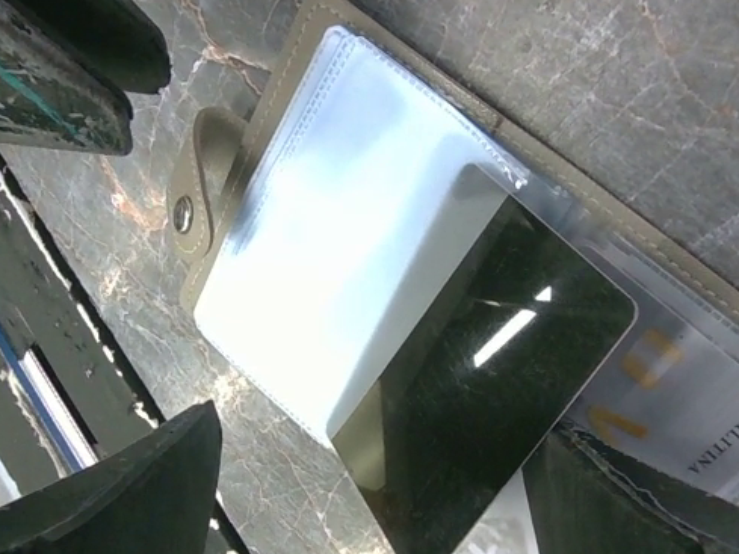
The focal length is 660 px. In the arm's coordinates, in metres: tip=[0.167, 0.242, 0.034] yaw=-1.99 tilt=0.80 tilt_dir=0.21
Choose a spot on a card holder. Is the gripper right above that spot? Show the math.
Card holder: at (343, 206)
Where the gripper would land: (387, 405)
Gap right in the picture: about -0.019 m
Gap up in the picture: about 0.046 m
Picture right, in the arm's axes = (cos(yaw), sin(yaw)) = (cos(-1.99), sin(-1.99)) = (-0.407, -0.913)
Picture up, in the arm's axes = (-sin(yaw), cos(yaw)) = (0.913, -0.407)
Move = gap right * picture right + gap up * picture up = -0.019 * (-0.407, -0.913) + 0.046 * (0.913, -0.407) = (0.050, -0.001) m
Goal = tip + move = (0.167, 0.242) + (0.050, -0.001) = (0.217, 0.241) m
Length of the move = sqrt(0.050^2 + (-0.001)^2) = 0.050 m
Lined up (within 0.02 m)? 0.050 >= 0.02, so no
